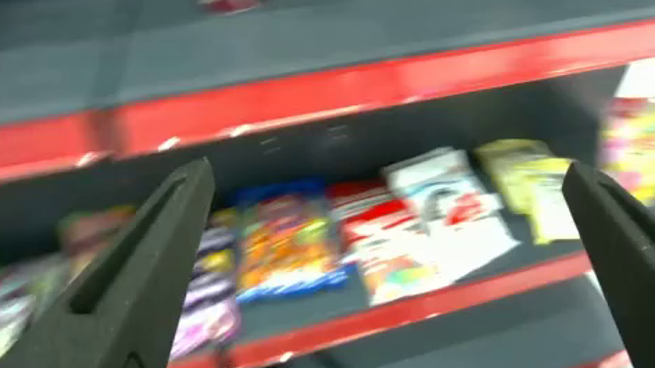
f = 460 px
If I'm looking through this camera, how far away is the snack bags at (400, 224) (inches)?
29.1 inches
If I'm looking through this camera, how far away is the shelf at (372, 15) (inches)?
19.2 inches
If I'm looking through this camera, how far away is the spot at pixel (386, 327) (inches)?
27.3 inches
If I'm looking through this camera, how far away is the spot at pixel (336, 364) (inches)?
39.4 inches
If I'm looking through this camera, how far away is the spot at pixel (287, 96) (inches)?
16.0 inches
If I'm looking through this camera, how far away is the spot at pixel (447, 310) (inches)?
28.0 inches
